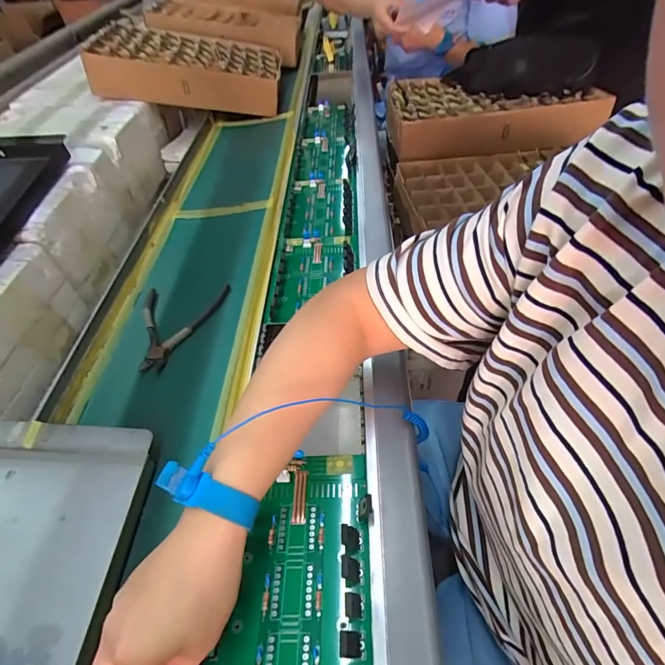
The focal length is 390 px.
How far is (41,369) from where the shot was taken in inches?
21.25

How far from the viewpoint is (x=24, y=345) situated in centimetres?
52.1

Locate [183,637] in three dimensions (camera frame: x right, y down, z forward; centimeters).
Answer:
(-8.5, 17.6, 21.3)

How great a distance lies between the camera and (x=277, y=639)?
0.27 meters

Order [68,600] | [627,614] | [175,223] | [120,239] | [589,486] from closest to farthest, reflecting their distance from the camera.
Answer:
[627,614] < [589,486] < [68,600] < [175,223] < [120,239]

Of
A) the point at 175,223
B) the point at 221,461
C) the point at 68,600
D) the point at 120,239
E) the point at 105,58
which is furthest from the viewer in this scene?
the point at 105,58

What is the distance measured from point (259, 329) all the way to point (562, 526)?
380mm

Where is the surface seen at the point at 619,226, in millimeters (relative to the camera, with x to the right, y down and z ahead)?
(150, -54, 198)

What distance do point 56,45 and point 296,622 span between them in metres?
2.06

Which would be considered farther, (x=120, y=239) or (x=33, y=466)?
(x=120, y=239)

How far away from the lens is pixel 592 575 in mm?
185

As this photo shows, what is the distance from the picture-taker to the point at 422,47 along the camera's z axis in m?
1.08

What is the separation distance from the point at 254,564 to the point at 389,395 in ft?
0.66

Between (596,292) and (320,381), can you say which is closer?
(596,292)

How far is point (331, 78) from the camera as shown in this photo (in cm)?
125.8

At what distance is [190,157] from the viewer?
87.7 centimetres

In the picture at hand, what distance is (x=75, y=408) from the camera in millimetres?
433

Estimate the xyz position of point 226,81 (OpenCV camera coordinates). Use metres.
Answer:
(-0.219, -0.522, 0.867)

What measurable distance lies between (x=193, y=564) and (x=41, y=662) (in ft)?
0.52

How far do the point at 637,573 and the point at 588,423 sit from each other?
0.244ft

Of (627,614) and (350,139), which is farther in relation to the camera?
(350,139)

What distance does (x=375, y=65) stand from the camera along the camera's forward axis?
1.43 m
